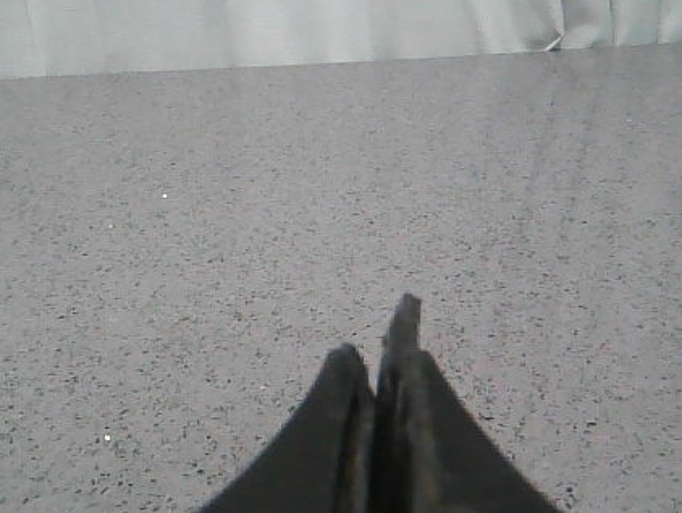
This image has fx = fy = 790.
How far back from the lens is the spot at pixel (58, 198), in centimetres? No need to be exact. 58 centimeters
The spot at pixel (25, 305) is how far from the camera, in centimetres? No need to be exact. 46 centimeters
how far away is the spot at pixel (566, 478) from the camera in this shot
Report lengths in centimetres. No need to be exact. 33 centimeters
The spot at pixel (25, 305) and the spot at pixel (503, 65): distance, in centimetres? No need to be exact. 52 centimeters
In this photo, does the spot at pixel (545, 277) lie less than 30 centimeters from the point the shot was taken from? Answer yes or no. no
What's the depth to the spot at pixel (514, 4), in centimetres? No need to be exact. 80 centimeters
